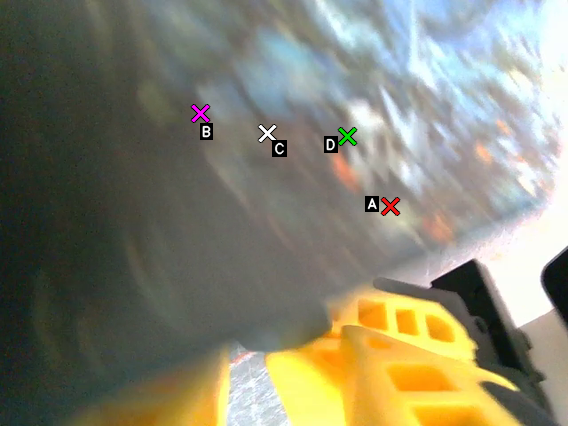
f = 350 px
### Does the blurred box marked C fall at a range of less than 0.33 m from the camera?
Yes.

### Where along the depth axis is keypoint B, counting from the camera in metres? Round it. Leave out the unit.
0.12

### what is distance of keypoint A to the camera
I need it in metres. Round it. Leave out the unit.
0.22

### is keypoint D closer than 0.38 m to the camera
Yes.

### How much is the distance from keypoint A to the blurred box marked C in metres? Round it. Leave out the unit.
0.11

